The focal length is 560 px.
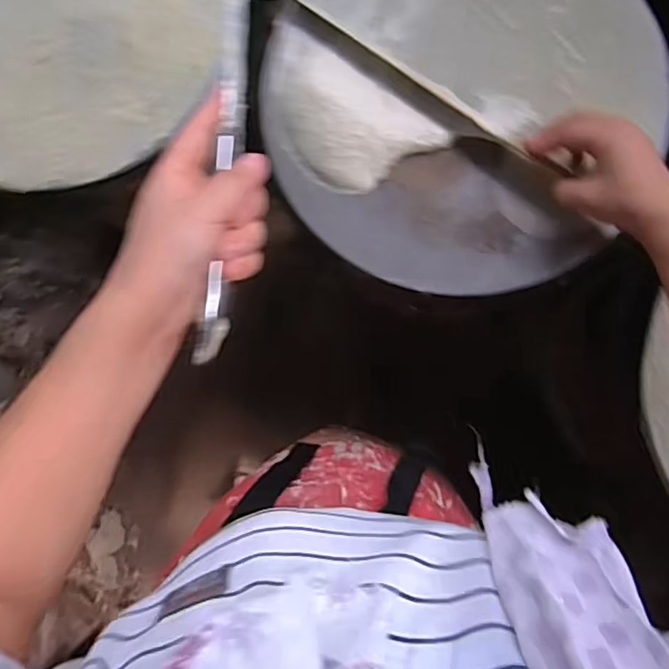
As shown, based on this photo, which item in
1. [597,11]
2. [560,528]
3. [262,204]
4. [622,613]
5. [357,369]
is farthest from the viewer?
[357,369]

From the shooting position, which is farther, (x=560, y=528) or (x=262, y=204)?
(x=262, y=204)

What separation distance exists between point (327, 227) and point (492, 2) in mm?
253

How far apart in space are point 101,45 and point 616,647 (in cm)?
62.4

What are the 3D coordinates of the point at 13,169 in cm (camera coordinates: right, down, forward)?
(-30.4, -16.2, 57.7)

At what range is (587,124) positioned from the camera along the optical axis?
1.336 feet

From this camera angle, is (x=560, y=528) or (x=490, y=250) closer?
(x=560, y=528)

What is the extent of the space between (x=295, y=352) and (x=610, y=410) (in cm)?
84.3

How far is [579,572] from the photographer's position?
0.887 ft

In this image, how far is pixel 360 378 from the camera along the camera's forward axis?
1368 millimetres

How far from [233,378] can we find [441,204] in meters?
1.024

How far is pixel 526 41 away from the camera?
1.555ft

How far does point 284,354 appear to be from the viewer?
142.8 centimetres

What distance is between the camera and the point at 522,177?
0.462 metres

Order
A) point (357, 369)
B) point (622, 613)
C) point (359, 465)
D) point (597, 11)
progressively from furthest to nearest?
point (357, 369) > point (359, 465) > point (597, 11) > point (622, 613)

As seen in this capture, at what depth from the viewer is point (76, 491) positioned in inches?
13.13

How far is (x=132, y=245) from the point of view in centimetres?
32.9

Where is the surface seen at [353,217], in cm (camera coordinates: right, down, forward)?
(2.0, -11.0, 51.9)

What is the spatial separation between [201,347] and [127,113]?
32.3 centimetres

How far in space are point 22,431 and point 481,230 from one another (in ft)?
1.188

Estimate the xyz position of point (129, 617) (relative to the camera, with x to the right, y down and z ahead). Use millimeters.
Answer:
(-86, 121, 268)

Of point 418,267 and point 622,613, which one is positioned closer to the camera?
point 622,613

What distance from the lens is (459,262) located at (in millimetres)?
497
